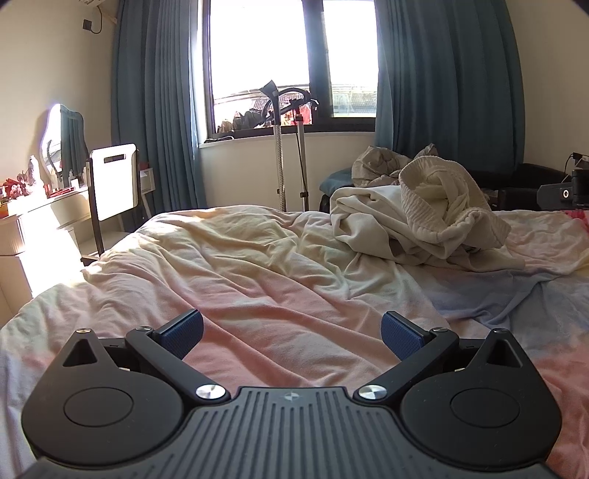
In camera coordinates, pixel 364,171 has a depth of 136.8 cm.
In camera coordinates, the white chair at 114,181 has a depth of 111.6 cm.
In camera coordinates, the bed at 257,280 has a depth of 39.2 cm.
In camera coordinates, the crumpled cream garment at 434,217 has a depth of 38.9 cm.
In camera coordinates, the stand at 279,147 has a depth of 135.3 cm.
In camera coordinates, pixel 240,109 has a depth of 183.9 cm.
